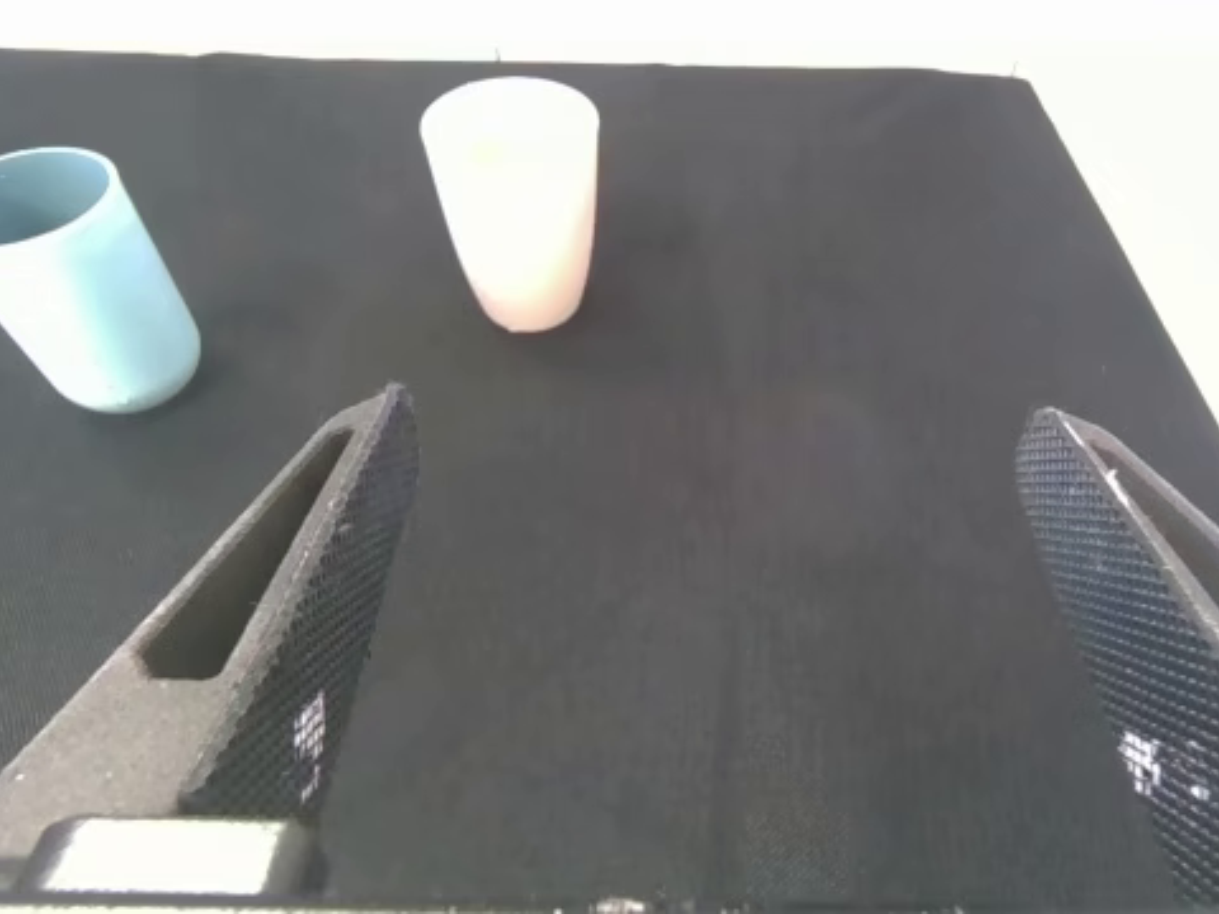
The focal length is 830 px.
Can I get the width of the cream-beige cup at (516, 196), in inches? Approx. 2.9 in
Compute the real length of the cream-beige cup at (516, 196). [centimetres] Approx. 12.7 cm
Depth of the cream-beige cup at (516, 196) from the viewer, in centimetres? Approx. 38.1 cm
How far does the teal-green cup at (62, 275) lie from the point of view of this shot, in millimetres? Approx. 346 mm
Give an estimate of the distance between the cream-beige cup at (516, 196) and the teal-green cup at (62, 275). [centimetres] Approx. 19.5 cm
